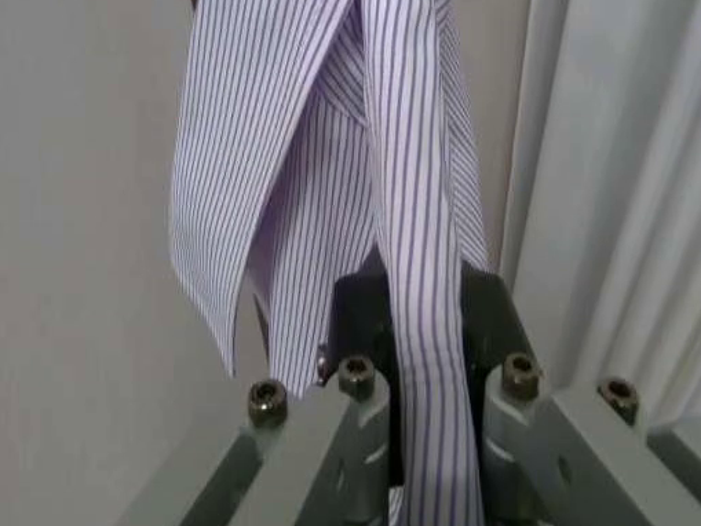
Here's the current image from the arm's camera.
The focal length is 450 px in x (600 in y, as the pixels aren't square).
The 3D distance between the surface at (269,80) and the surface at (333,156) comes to 2.7 centimetres.
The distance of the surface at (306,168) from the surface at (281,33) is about 3.2 centimetres.
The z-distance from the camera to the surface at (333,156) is 14.9 centimetres.
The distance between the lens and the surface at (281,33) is 13.3 centimetres.
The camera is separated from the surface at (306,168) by 15.0 centimetres.
